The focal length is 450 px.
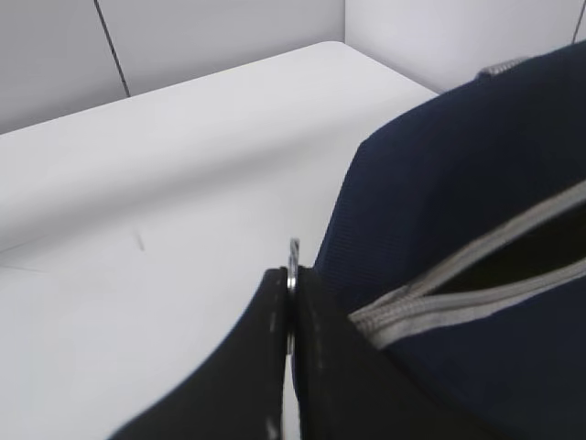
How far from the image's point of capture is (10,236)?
1.577ft

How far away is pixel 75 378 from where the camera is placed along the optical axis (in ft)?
1.133

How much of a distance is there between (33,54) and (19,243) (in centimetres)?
31.5

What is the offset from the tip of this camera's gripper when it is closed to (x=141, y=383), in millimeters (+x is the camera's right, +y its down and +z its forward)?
(-113, 108, 215)

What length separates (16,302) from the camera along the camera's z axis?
412 mm

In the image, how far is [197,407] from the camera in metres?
0.062

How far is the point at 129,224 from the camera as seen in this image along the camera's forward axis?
476 mm

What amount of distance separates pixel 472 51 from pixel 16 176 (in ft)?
2.003

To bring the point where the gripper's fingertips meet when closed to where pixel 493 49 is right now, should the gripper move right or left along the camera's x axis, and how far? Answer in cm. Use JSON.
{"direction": "right", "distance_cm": 25.1}

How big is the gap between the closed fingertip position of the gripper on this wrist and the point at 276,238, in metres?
0.316

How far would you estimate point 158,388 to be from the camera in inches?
13.05

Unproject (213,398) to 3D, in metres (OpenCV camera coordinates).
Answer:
(-0.012, 0.028, 0.065)

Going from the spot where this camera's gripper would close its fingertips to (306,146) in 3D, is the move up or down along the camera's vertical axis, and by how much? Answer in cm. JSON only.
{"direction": "up", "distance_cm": 9.6}

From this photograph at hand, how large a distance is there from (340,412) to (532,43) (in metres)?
0.575

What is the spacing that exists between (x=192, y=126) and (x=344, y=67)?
0.883ft

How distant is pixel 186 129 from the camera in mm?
617

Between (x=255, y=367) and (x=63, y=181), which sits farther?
(x=63, y=181)

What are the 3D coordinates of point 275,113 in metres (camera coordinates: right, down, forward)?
(-0.028, -0.127, 0.632)

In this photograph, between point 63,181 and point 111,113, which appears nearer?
point 63,181

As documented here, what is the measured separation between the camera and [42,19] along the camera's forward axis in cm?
62.1

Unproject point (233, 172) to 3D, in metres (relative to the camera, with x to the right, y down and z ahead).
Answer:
(-0.073, -0.036, 0.529)

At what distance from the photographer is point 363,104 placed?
0.629m

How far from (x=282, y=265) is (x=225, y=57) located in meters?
0.486

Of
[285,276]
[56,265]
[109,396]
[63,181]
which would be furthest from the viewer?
[63,181]

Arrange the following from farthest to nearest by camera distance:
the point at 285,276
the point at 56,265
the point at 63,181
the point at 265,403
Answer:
the point at 63,181
the point at 56,265
the point at 285,276
the point at 265,403

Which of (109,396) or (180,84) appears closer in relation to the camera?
(109,396)

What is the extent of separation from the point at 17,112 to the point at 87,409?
520 millimetres
